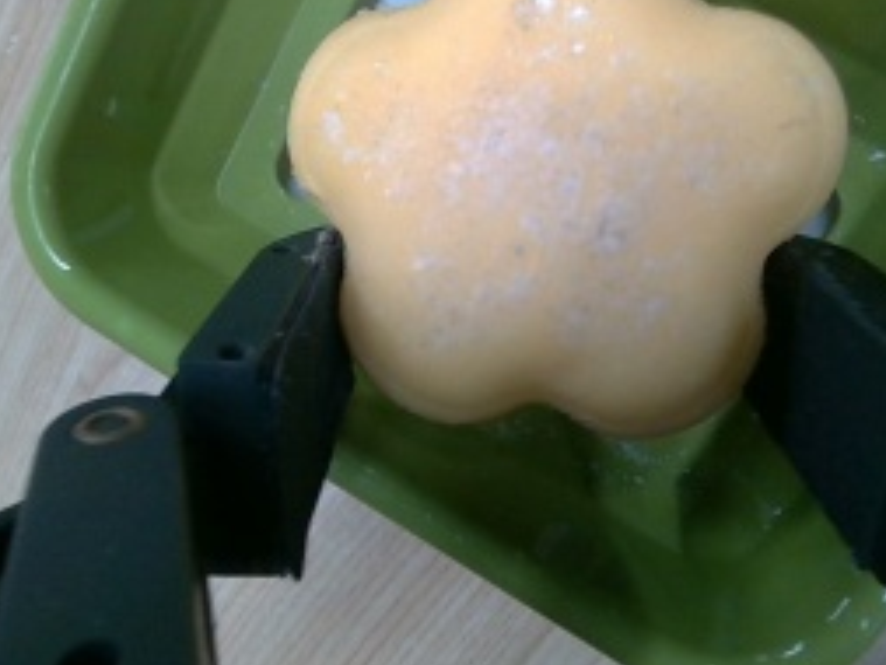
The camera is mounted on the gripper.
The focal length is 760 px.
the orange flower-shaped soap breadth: 2.1 inches
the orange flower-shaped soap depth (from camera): 2.8 inches
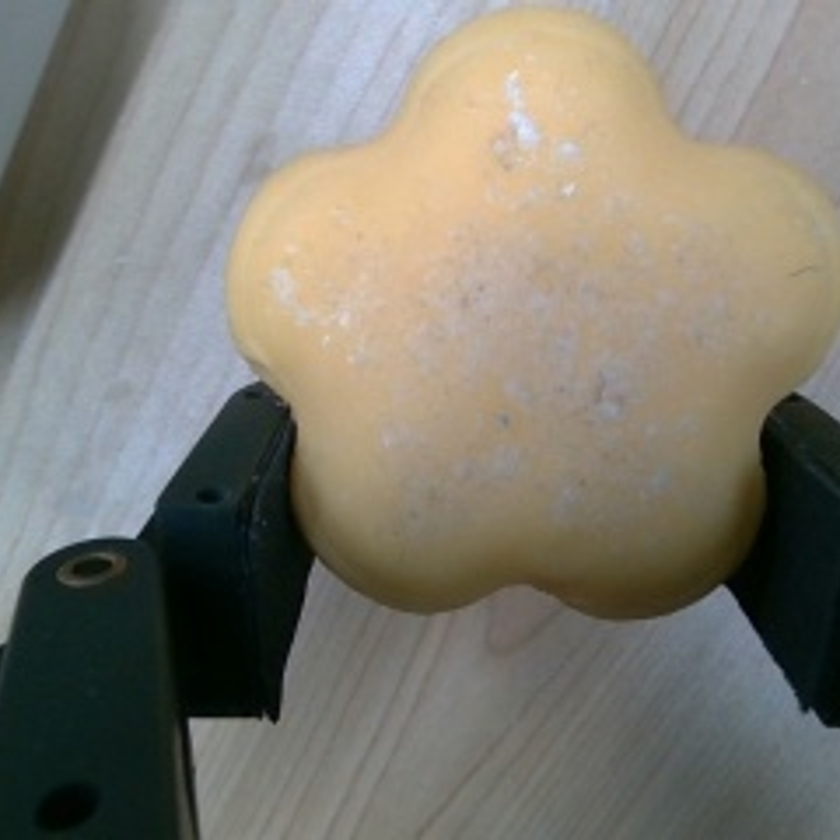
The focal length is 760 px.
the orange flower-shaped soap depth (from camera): 2.5 inches
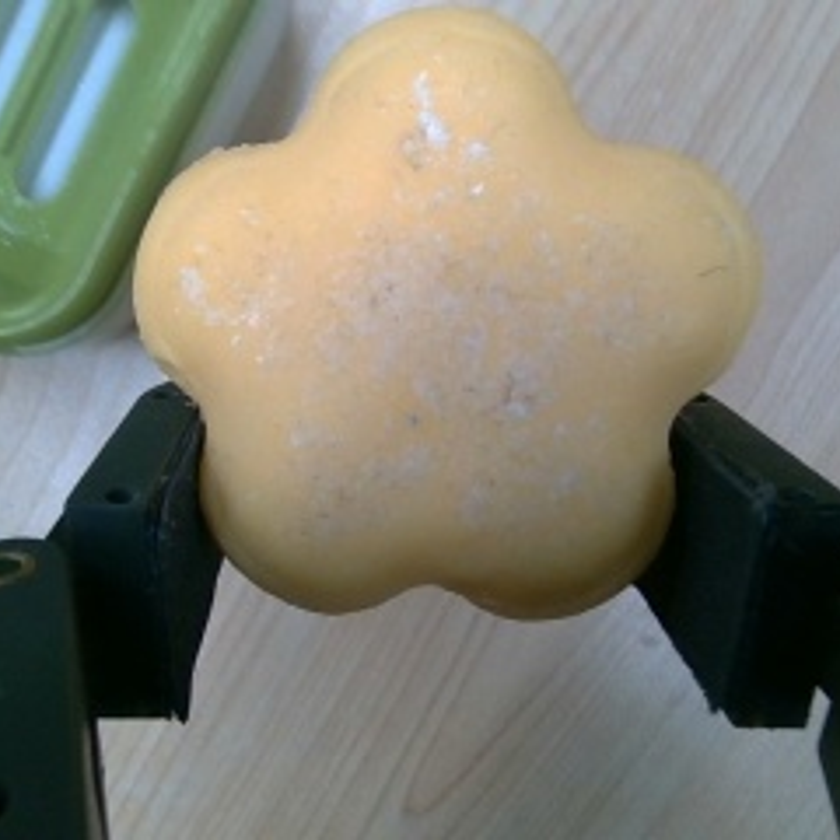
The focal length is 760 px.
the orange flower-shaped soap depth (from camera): 2.6 inches
